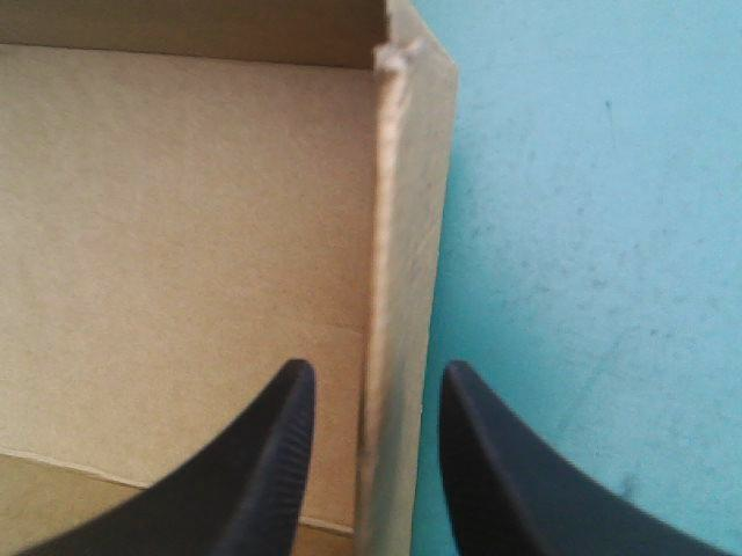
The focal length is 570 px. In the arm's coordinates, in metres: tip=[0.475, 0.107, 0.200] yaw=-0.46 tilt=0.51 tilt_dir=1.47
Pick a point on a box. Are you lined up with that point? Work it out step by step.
Box: at (225, 167)
Spot straight below the gripper: (423, 362)
Error right in the picture ≈ -0.079 m
Error up in the picture ≈ 0.077 m
Picture right, in the arm's axes = (cos(yaw), sin(yaw)) = (cos(-0.46), sin(-0.46)) = (0.896, -0.444)
Picture up, in the arm's axes = (-sin(yaw), cos(yaw)) = (0.444, 0.896)
Move = error right * picture right + error up * picture up = -0.079 * (0.896, -0.444) + 0.077 * (0.444, 0.896) = (-0.037, 0.104) m
Target = tip + move = (0.475, 0.107) + (-0.037, 0.104) = (0.438, 0.211) m
Distance to move = sqrt((-0.037)^2 + 0.104^2) = 0.110 m
Lined up (within 0.02 m)? 0.110 >= 0.02, so no
